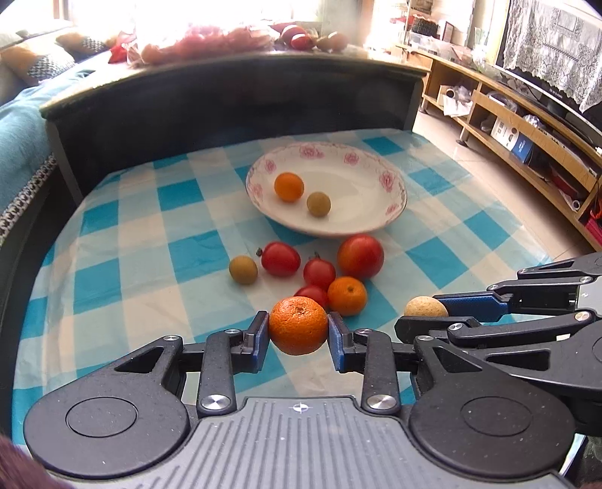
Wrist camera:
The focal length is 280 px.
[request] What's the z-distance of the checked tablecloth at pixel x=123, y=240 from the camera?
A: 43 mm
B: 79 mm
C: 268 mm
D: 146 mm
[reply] C
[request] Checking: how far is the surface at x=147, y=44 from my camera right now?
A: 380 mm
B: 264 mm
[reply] B
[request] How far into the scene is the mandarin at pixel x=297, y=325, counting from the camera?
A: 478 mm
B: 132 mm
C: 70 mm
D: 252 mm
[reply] B
